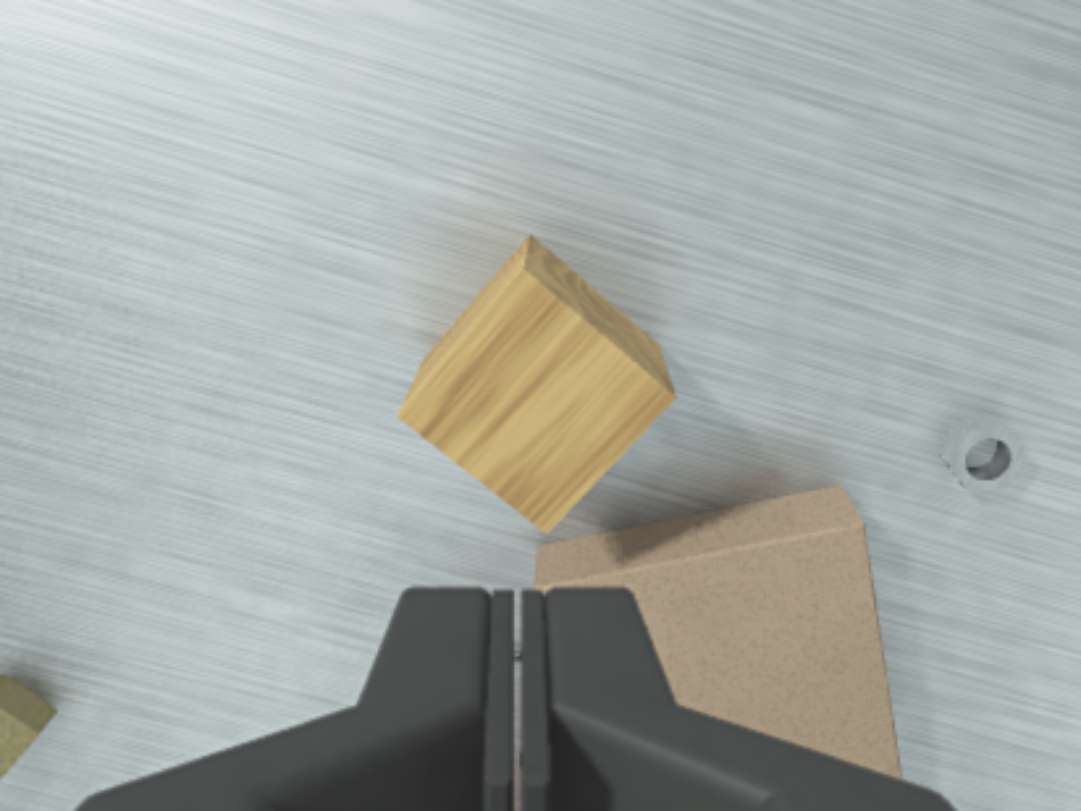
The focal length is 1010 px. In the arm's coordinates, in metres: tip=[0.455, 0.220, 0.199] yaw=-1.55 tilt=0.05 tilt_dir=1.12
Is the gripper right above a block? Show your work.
Block: pixel (539, 387)
Where the gripper would land: (539, 382)
Gap right in the image: about 0.000 m
Gap up in the image: about -0.001 m
Image right, in the arm's axes = (cos(yaw), sin(yaw)) = (cos(-1.55), sin(-1.55)) = (0.021, -1.000)
Image up, in the arm's axes = (-sin(yaw), cos(yaw)) = (1.000, 0.021)
Move = gap right * image right + gap up * image up = 0.000 * (0.021, -1.000) + (-0.001) * (1.000, 0.021) = (-0.001, 0.000) m
Goal = tip + move = (0.455, 0.220) + (-0.001, 0.000) = (0.454, 0.220) m
Distance to move = sqrt((-0.001)^2 + 0.000^2) = 0.001 m
Lined up (within 0.02 m)? 0.001 < 0.02, so yes
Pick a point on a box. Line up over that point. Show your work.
Box: pixel (756, 618)
Where the gripper would land: (539, 382)
Gap right in the image: about 0.053 m
Gap up in the image: about -0.064 m
Image right, in the arm's axes = (cos(yaw), sin(yaw)) = (cos(-1.55), sin(-1.55)) = (0.021, -1.000)
Image up, in the arm's axes = (-sin(yaw), cos(yaw)) = (1.000, 0.021)
Move = gap right * image right + gap up * image up = 0.053 * (0.021, -1.000) + (-0.064) * (1.000, 0.021) = (-0.063, -0.054) m
Goal = tip + move = (0.455, 0.220) + (-0.063, -0.054) = (0.392, 0.166) m
Distance to move = sqrt((-0.063)^2 + (-0.054)^2) = 0.083 m
Already lined up (within 0.02 m)? 0.083 >= 0.02, so no
